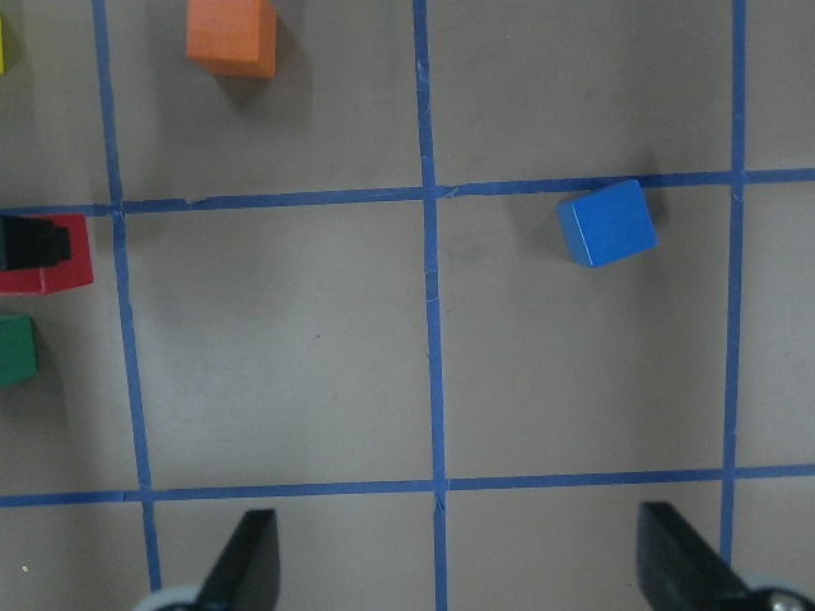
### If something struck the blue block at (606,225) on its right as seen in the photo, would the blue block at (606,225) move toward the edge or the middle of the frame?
the middle

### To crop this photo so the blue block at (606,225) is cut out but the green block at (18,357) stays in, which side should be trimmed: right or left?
right

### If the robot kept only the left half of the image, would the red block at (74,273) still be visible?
yes

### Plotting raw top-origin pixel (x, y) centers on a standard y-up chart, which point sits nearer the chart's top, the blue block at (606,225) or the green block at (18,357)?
the green block

